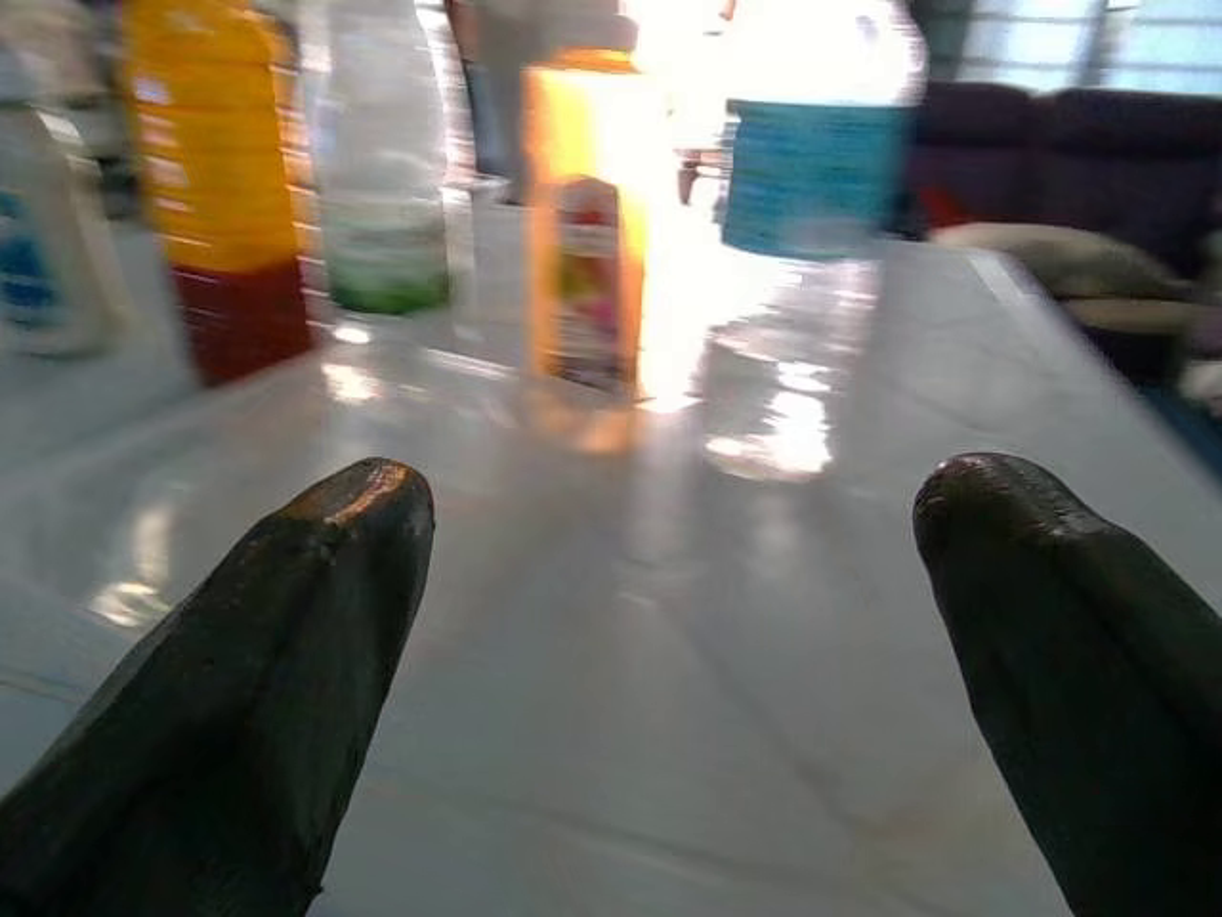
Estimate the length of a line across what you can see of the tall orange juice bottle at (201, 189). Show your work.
Real size ≈ 6.4 cm
Opposite edges: (145, 196), (291, 180)
Size in pixels = sqrt((291 - 145)^2 + (196 - 180)^2) = 147 px
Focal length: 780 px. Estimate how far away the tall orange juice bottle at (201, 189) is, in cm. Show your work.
Distance from the camera = focal length * real size / size in pixels = 780 * 6.4 / 147 = 34.0 cm
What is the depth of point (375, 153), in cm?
31.3
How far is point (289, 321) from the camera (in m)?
0.38
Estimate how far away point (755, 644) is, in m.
0.22
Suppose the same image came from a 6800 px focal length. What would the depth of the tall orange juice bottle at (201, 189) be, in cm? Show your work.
Distance from the camera = focal length * real size / size in pixels = 6800 * 6.4 / 147 = 296.1 cm
